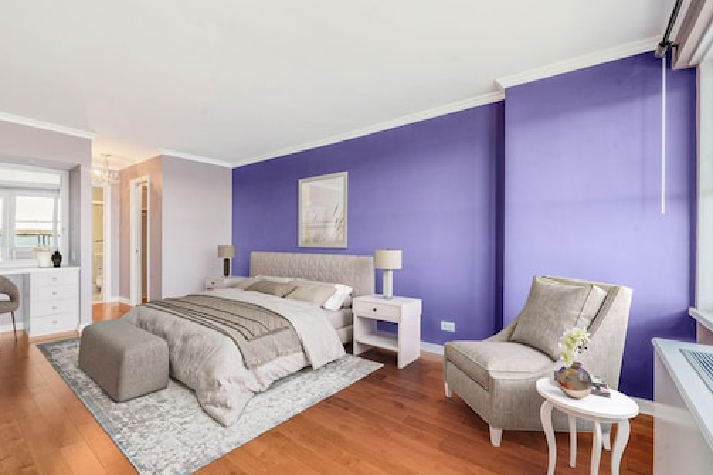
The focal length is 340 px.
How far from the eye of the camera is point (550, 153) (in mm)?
2985

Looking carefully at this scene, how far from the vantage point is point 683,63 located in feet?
7.99

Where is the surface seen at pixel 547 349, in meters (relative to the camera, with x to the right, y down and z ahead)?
(1.22, 0.72, 2.39)

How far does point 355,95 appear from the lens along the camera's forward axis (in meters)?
3.39

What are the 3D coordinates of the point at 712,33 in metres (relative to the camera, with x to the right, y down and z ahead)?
(1.94, -1.13, 2.08)

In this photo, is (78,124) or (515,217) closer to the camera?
(515,217)

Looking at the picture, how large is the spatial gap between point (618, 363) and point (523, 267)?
0.98 meters

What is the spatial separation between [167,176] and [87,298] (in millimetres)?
2082

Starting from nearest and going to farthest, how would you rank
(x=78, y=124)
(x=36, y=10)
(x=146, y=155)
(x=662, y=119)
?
1. (x=36, y=10)
2. (x=662, y=119)
3. (x=78, y=124)
4. (x=146, y=155)

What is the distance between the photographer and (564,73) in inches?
115

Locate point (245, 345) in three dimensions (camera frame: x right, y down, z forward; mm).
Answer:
(-875, 829, 2586)

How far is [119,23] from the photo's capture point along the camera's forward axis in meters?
2.02

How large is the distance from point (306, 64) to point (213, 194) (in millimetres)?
3809

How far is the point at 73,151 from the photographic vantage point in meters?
4.04

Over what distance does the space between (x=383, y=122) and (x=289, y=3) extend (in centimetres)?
232

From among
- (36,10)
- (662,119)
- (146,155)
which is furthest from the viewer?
(146,155)

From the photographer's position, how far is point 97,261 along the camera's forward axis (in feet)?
20.7

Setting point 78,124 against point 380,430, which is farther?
point 78,124

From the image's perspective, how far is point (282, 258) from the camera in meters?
5.10

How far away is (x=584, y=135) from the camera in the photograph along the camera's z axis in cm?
286

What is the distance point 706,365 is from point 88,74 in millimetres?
4329

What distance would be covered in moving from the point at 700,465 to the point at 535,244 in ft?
6.68

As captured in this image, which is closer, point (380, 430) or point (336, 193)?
point (380, 430)
